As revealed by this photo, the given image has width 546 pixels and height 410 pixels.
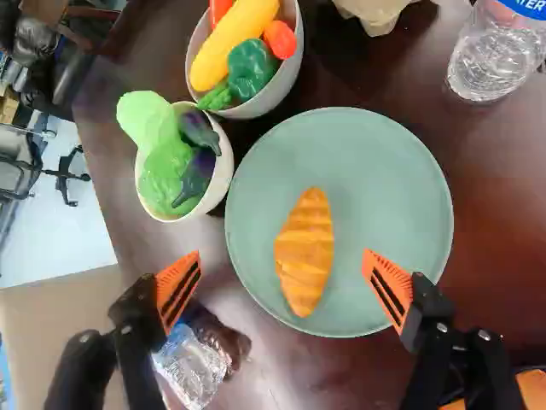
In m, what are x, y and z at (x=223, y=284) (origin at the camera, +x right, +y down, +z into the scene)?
(-0.086, 0.105, 0.299)

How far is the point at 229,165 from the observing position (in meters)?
0.265

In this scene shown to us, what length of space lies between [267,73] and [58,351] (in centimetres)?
73.1

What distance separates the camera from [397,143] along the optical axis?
20.1cm

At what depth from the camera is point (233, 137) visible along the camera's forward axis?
1.023ft

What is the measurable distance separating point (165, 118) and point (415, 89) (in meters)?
0.289

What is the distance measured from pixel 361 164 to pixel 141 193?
279 millimetres

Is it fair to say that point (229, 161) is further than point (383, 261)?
Yes

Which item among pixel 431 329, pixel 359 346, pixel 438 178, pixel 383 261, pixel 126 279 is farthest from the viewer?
pixel 126 279

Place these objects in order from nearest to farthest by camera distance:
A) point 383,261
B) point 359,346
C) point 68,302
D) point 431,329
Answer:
point 431,329
point 383,261
point 359,346
point 68,302

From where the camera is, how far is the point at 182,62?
0.378m

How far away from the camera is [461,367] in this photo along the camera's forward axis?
4.03 inches

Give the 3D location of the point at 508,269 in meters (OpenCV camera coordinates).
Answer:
(0.196, 0.049, 0.169)

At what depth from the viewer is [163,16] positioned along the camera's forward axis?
421 mm

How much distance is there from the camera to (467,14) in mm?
192

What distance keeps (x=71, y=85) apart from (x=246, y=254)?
2240 mm

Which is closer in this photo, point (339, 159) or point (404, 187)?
point (404, 187)

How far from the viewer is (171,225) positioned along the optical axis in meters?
0.356

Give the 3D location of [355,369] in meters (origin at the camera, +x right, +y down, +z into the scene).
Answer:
(0.079, 0.169, 0.217)

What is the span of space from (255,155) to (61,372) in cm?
24.7

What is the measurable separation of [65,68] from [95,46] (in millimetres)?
1530

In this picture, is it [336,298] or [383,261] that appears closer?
[383,261]

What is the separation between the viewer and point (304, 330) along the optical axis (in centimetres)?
22.8
